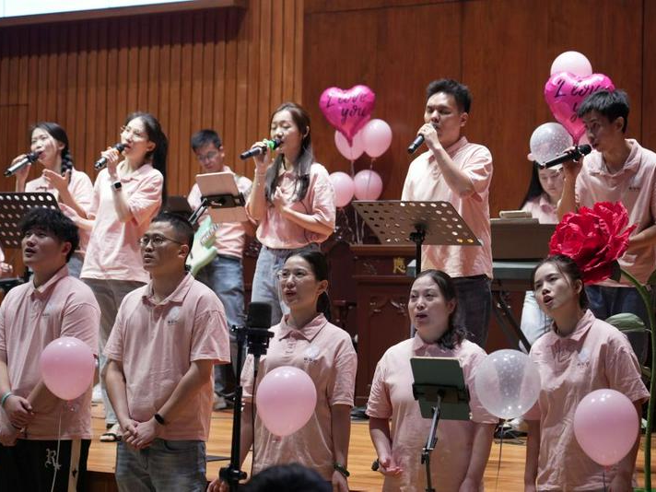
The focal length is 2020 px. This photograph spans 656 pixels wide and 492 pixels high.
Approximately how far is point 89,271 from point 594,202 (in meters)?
2.80

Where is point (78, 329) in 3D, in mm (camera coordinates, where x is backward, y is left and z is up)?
(-7493, 922, -309)

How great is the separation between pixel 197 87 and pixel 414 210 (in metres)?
8.44

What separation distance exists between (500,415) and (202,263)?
6401mm

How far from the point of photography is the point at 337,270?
1353cm

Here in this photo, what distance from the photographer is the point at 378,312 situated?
11957 mm

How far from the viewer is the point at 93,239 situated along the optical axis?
382 inches

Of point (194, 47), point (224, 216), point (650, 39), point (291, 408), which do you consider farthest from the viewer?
point (194, 47)

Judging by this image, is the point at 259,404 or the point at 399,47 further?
the point at 399,47

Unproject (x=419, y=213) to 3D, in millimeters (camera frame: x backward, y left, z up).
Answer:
(-7809, -354, 126)

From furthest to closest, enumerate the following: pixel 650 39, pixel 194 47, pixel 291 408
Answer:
1. pixel 194 47
2. pixel 650 39
3. pixel 291 408

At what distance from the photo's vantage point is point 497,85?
45.0 ft

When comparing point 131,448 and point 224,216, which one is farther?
point 224,216

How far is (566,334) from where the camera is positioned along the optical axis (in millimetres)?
6363

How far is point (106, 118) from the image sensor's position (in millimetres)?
16686

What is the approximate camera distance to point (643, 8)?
12.8 meters

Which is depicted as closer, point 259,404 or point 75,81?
point 259,404

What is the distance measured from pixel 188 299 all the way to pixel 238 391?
36.3 inches

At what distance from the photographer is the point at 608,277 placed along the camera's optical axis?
6593 millimetres

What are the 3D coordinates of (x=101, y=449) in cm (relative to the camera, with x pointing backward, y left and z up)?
(-898, 100, -90)

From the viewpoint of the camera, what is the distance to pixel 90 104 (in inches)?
662

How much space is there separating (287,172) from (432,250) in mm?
1319

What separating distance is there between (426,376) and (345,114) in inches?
318
